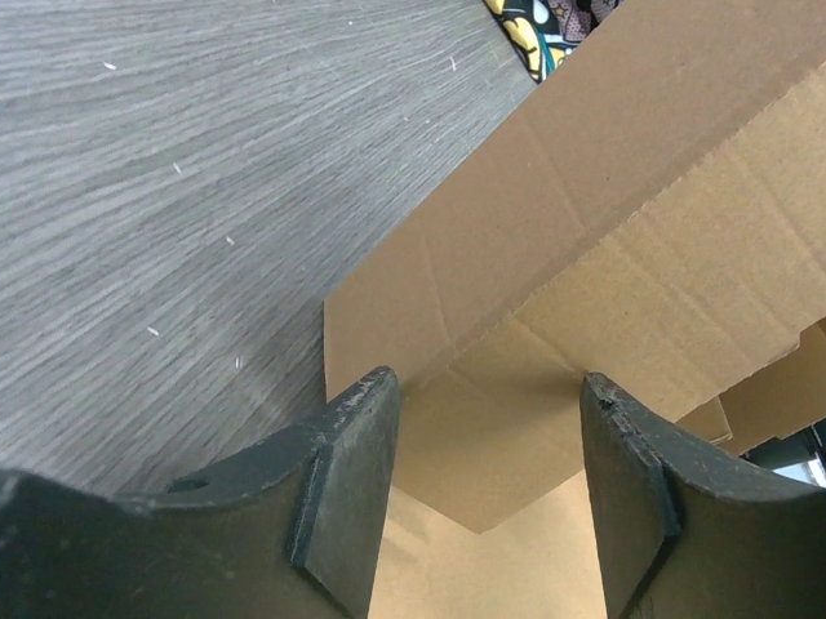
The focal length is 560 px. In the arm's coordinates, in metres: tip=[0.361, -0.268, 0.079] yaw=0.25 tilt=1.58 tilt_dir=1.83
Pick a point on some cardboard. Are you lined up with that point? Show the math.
Cardboard: at (760, 148)
Going straight down, the gripper lands at: (487, 379)
Offset right in the picture ≈ -0.010 m (measured parallel to the ground, though from here the point appears right of the landing spot)
Offset up in the picture ≈ 0.013 m
Picture right, in the arm's axes = (cos(yaw), sin(yaw)) = (cos(0.25), sin(0.25)) = (0.969, 0.247)
Picture up, in the arm's axes = (-sin(yaw), cos(yaw)) = (-0.247, 0.969)
Move = offset right × picture right + offset up × picture up = -0.010 × (0.969, 0.247) + 0.013 × (-0.247, 0.969) = (-0.013, 0.010) m
New position = tip + move = (0.361, -0.268) + (-0.013, 0.010) = (0.348, -0.258) m
Distance to move = √((-0.013)² + 0.010²) = 0.016 m
Lined up (within 0.02 m)? 0.016 < 0.02, so yes
